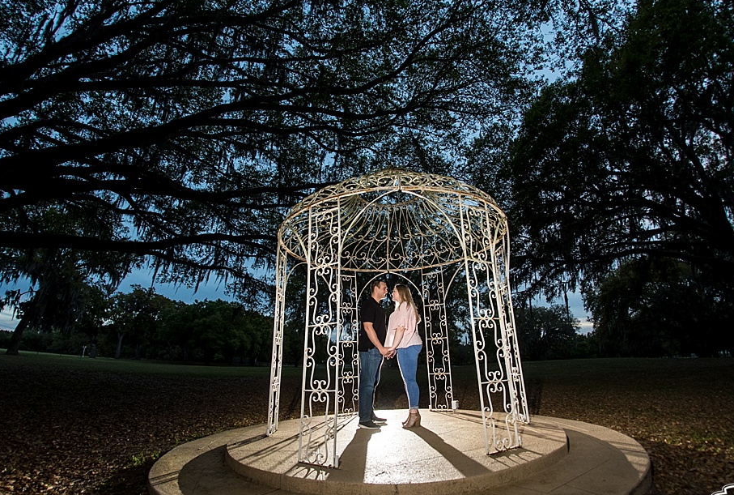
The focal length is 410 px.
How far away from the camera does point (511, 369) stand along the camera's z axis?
4.00 m

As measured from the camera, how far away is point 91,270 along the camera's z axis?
1358 cm

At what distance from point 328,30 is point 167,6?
10.9 ft

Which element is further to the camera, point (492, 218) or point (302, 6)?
point (302, 6)

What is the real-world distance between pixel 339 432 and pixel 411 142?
8749 mm

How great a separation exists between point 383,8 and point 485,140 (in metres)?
4.74

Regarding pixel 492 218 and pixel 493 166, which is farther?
pixel 493 166

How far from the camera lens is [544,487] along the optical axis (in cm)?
323

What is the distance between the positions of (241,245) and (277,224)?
1.51 m

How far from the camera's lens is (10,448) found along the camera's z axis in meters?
5.36

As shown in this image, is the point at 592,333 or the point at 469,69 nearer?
the point at 469,69

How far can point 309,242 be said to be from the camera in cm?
429

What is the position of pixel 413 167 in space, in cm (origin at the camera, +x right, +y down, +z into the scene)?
(144, -238, 1214)

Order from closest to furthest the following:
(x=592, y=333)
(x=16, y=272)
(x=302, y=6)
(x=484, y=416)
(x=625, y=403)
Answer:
(x=484, y=416)
(x=625, y=403)
(x=302, y=6)
(x=16, y=272)
(x=592, y=333)

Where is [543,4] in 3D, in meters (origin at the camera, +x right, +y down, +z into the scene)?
(4.14, -5.66, 9.40)

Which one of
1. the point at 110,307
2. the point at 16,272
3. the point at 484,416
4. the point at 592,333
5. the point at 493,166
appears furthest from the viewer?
the point at 110,307

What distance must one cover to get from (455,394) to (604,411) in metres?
3.87

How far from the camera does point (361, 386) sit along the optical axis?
17.3 ft

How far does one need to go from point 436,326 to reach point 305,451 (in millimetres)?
4553

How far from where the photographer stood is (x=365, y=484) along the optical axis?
318cm

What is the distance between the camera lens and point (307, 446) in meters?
4.04

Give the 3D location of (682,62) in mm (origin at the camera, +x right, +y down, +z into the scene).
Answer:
(7220, -4203, 8971)

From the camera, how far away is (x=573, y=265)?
44.1 feet
